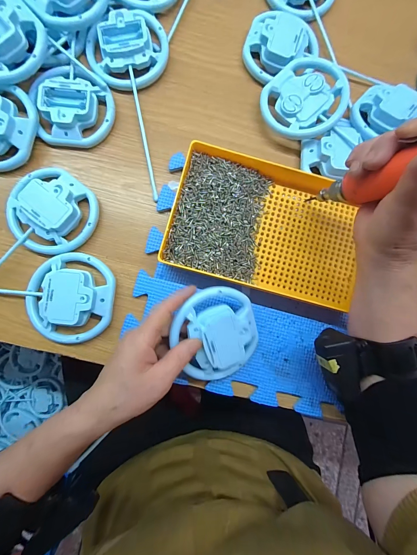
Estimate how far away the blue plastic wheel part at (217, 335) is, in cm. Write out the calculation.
Edges: (213, 286), (213, 381)
True size ≈ 10.3 cm
Apparent size = 381 − 286 = 95 px
Focal length ≈ 260 px
Depth = focal length × true size ÷ apparent size = 260 × 10.3 ÷ 95 = 28.2 cm
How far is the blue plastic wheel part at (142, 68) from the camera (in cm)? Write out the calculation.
Edges: (85, 45), (157, 198)
True size ≈ 21.3 cm
Apparent size = √((157 − 85)² + (198 − 45)²) = 169 px
Depth = focal length × true size ÷ apparent size = 260 × 21.3 ÷ 169 = 32.8 cm
